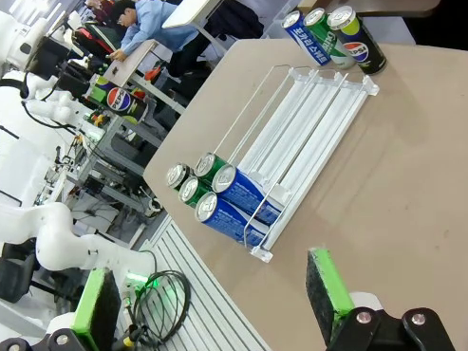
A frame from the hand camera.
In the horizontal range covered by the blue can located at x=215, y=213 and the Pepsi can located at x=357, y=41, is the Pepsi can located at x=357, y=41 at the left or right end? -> right
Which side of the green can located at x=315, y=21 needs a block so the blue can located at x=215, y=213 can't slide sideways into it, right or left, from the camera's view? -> left
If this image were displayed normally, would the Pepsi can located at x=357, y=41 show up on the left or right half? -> right
